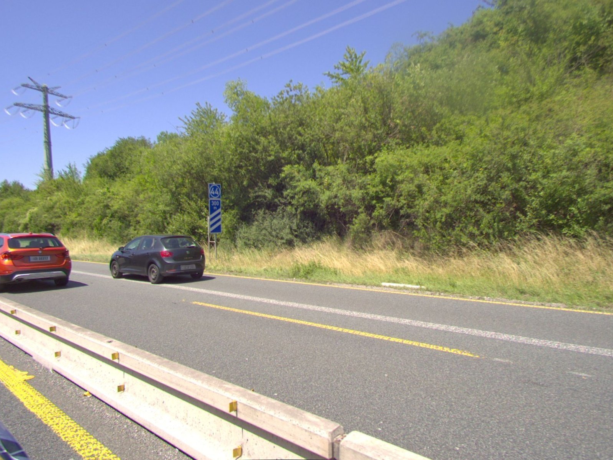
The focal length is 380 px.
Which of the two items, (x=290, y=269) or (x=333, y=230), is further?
(x=333, y=230)

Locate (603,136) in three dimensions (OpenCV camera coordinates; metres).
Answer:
(7.32, -2.25, 9.79)

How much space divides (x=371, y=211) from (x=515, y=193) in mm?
5015

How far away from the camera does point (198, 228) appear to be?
20534 millimetres

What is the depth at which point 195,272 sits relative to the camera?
973 centimetres

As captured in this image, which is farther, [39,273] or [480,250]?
[480,250]

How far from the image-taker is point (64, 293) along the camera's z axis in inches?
377

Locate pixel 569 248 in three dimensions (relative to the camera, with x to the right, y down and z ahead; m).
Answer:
(6.82, 0.48, 10.26)

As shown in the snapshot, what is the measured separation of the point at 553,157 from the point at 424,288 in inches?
191

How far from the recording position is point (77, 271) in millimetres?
8737

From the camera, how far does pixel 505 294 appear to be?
8.73m

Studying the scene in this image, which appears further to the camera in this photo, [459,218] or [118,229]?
[118,229]

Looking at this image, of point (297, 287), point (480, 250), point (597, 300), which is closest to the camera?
point (597, 300)

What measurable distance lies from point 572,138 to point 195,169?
1613cm

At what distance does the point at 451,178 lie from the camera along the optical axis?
11.6 meters

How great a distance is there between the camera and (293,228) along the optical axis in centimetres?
1696

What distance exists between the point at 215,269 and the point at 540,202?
349 inches

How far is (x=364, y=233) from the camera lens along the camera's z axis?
15533 mm

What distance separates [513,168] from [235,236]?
12501 mm

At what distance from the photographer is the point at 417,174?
13.0 meters

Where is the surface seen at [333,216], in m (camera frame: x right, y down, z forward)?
(1.12, -0.56, 16.40)

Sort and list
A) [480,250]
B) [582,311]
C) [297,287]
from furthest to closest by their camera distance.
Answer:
[480,250]
[297,287]
[582,311]

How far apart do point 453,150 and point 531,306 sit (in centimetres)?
750
